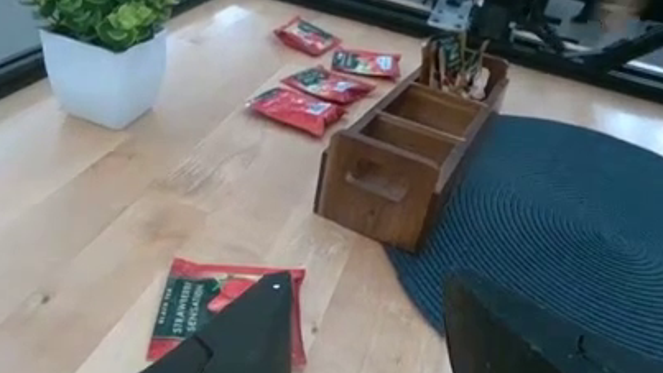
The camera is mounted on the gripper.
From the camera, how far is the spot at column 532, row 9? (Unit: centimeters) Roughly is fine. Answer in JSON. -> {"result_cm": 70}
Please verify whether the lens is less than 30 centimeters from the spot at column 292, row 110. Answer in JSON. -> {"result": false}
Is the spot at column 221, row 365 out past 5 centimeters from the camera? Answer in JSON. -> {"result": true}
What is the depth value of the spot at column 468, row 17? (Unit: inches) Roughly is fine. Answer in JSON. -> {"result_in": 29}
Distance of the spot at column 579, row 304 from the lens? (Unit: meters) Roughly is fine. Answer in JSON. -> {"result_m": 0.34}
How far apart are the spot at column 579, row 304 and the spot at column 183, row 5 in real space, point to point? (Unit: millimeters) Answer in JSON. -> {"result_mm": 543}
